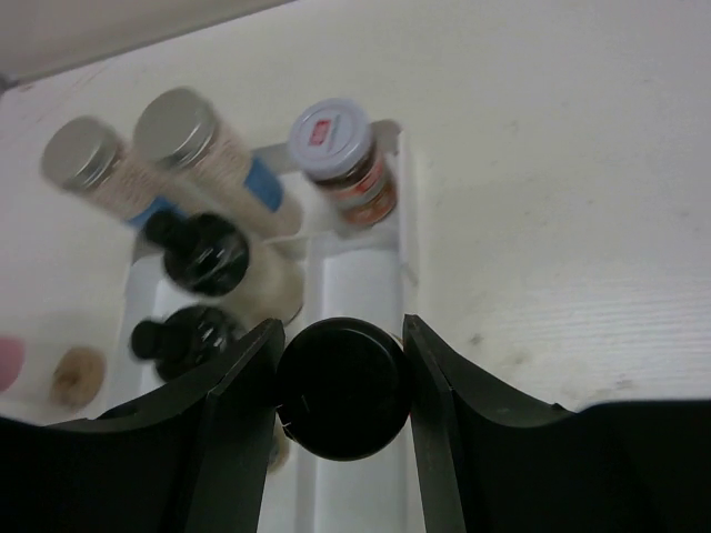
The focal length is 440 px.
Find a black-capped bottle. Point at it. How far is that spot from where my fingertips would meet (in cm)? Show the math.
Where the fingertips would meet: at (342, 327), depth ≈ 14.9 cm
Black-capped bottle: at (211, 260), depth ≈ 27.9 cm
Forward = object depth − fingertip depth = 27.9 − 14.9 = 13.0 cm
Right of the fingertips ≈ -8.8 cm
Down from the fingertips ≈ -2.6 cm
Total distance = √(forward² + right² + down²) = √(13.0² + (-8.8)² + (-2.6)²) = 15.9 cm
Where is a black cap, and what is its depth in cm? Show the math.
Location: (344, 394)
Edge pixels: (343, 318), (343, 460)
Size in the image = 460 − 318 = 142 px
Actual size ≈ 3.9 cm
Depth = focal length × actual size / size in the image = 440 × 3.9 / 142 = 12.1 cm
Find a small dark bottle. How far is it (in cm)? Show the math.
Location: (196, 333)
Edge pixels: (140, 359), (227, 314)
Size in the image = √((227 − 140)² + (359 − 314)²) = 98 px
Actual size ≈ 5.6 cm
Depth = focal length × actual size / size in the image = 440 × 5.6 / 98 = 25.1 cm
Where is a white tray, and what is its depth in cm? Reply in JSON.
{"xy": [361, 274], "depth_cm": 36.7}
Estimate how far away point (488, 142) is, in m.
0.377
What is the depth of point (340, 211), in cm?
35.7
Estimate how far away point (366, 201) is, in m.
0.345
